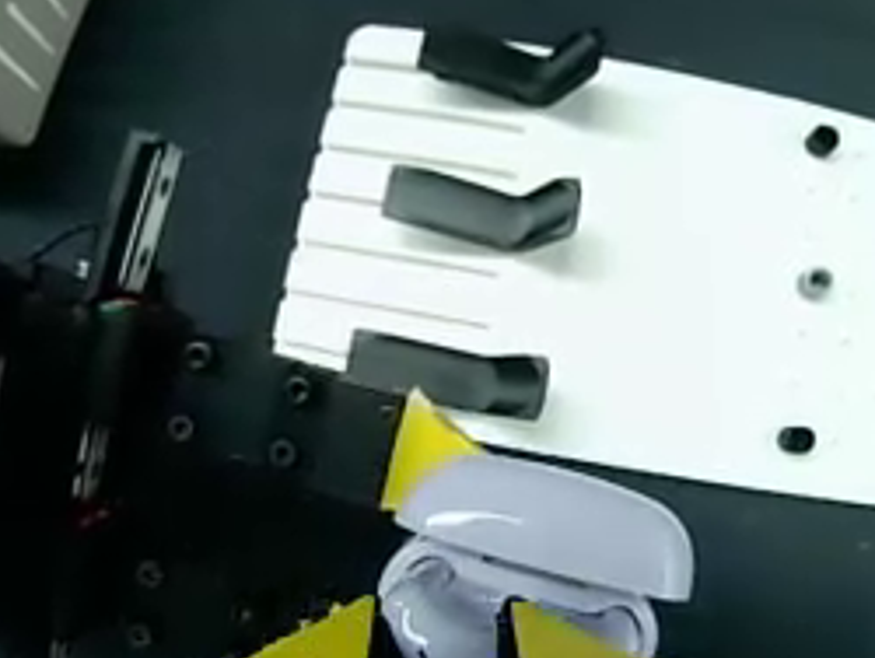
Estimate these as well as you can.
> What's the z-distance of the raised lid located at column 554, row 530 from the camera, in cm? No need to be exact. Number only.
11
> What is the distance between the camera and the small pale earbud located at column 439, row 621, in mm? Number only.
109
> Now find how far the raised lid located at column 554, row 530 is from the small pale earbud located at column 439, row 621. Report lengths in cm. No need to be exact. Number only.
2
